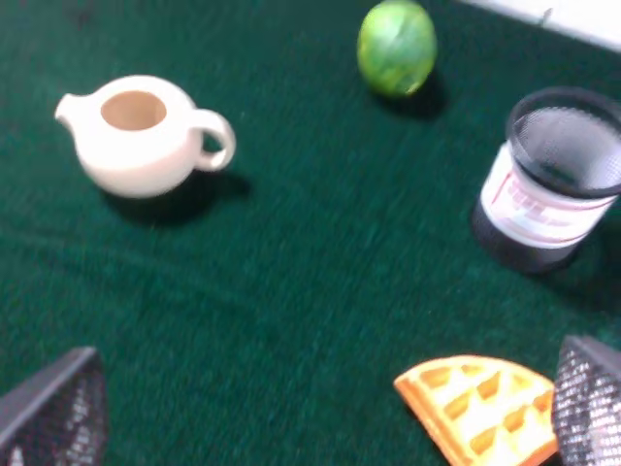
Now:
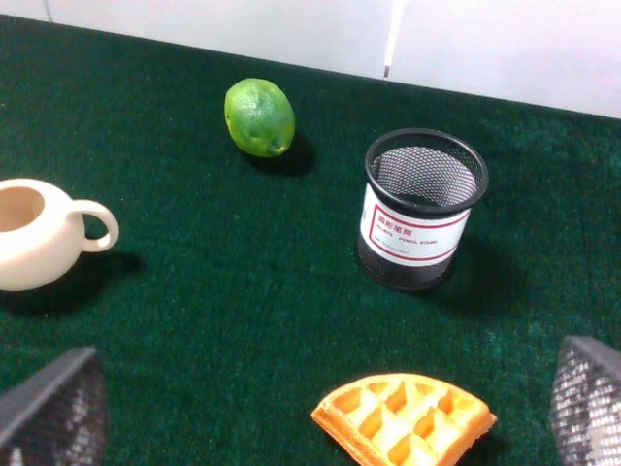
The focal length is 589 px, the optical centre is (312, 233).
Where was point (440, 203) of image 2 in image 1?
[580, 182]
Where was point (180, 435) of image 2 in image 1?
[262, 370]
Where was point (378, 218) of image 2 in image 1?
[507, 188]
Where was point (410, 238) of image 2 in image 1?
[538, 216]
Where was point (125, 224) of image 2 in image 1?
[241, 145]
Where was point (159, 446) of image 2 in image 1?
[240, 376]
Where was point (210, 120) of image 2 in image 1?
[341, 44]
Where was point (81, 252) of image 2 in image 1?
[194, 169]
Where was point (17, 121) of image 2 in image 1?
[150, 18]
